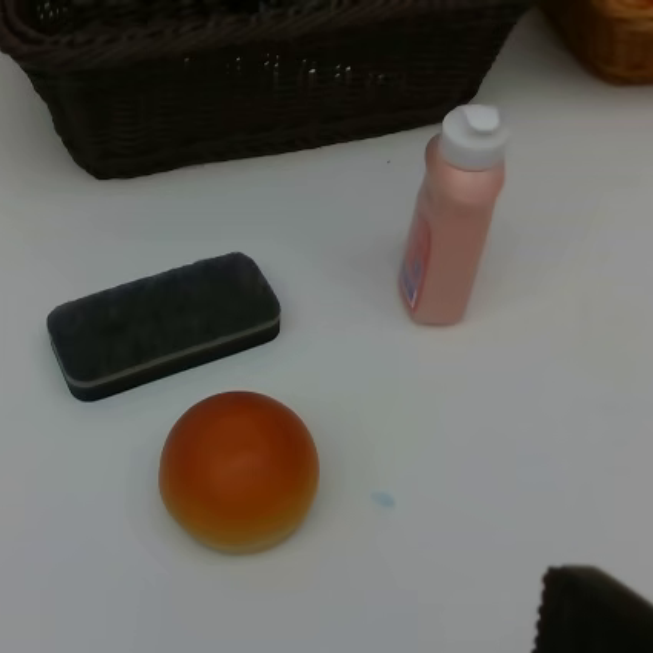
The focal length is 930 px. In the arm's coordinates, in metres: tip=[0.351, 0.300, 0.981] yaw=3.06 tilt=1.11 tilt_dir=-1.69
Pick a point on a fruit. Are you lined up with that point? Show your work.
Fruit: at (238, 467)
Going straight down, the gripper lands: below the picture
Offset right in the picture ≈ 0.015 m
Offset up in the picture ≈ 0.159 m
Picture right, in the arm's axes = (cos(yaw), sin(yaw)) = (cos(3.06), sin(3.06)) = (-0.997, 0.082)
Picture up, in the arm's axes = (-sin(yaw), cos(yaw)) = (-0.082, -0.997)
Move = offset right * picture right + offset up * picture up = 0.015 * (-0.997, 0.082) + 0.159 * (-0.082, -0.997) = (-0.028, -0.157) m
New position = tip + move = (0.351, 0.300) + (-0.028, -0.157) = (0.323, 0.143) m
Length of the move = sqrt((-0.028)^2 + (-0.157)^2) = 0.159 m
Lined up (within 0.02 m)? 0.159 >= 0.02, so no
